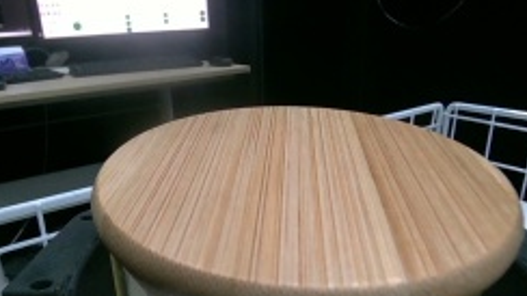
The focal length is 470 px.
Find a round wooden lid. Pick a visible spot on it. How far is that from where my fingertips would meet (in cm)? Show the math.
Where the fingertips would meet: at (277, 238), depth ~ 11.4 cm
Round wooden lid: at (309, 225), depth ~ 5.6 cm
Ahead = object depth - fingertip depth = 5.6 - 11.4 = -5.8 cm
Right of the fingertips ~ -0.1 cm
Down from the fingertips ~ -0.5 cm
Total distance = sqrt(ahead**2 + right**2 + down**2) = sqrt((-5.8)**2 + (-0.1)**2 + (-0.5)**2) = 5.8 cm
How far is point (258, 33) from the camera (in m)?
1.663
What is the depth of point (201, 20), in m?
1.791
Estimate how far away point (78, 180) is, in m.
1.616
